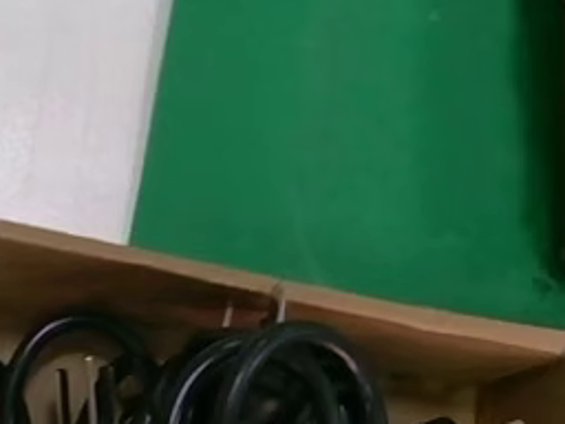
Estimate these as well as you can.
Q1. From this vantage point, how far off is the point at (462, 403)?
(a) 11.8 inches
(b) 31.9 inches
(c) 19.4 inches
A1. a

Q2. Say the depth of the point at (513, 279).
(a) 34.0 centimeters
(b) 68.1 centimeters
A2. a

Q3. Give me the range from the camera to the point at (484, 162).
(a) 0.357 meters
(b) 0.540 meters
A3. a

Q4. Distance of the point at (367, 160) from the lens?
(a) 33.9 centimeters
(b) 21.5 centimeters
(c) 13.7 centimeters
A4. a

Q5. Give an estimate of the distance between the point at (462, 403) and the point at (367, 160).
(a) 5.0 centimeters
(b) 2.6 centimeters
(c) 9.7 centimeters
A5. c

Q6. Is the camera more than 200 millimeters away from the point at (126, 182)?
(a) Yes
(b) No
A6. a

